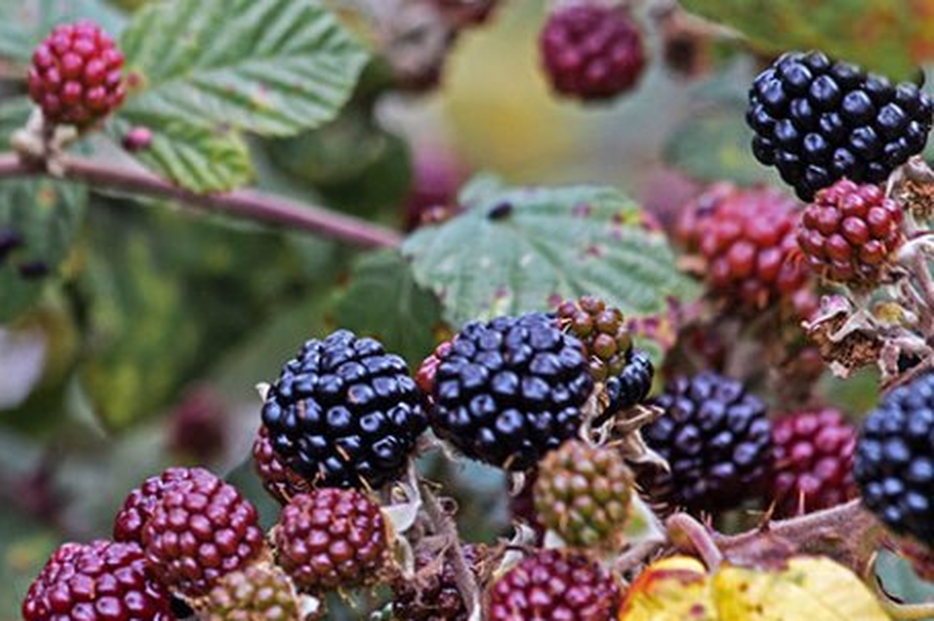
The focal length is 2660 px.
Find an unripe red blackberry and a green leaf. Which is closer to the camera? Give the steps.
Unripe red blackberry: at (97, 601), depth ≈ 29.6 cm
Green leaf: at (546, 253), depth ≈ 37.5 cm
Comparison: 29.6 < 37.5
Closer to the camera: unripe red blackberry
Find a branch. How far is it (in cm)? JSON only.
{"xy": [75, 169], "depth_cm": 38.2}
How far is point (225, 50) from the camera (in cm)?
39.8
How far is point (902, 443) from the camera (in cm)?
26.2
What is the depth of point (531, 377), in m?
0.286
